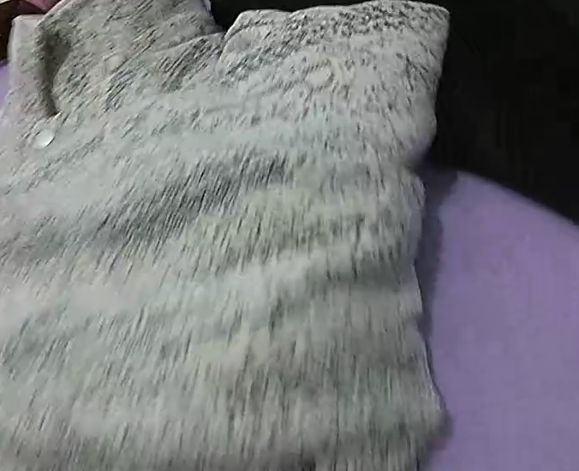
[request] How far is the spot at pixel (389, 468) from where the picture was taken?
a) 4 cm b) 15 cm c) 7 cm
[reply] b)
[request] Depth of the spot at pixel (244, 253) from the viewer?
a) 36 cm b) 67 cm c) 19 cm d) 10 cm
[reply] c)
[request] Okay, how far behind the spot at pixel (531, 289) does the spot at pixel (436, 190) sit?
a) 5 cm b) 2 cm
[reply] a)
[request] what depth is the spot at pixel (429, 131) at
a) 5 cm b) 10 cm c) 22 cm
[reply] c)
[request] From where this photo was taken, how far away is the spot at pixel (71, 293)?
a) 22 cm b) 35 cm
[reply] a)
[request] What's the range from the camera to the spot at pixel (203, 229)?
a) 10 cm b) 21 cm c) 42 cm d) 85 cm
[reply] b)
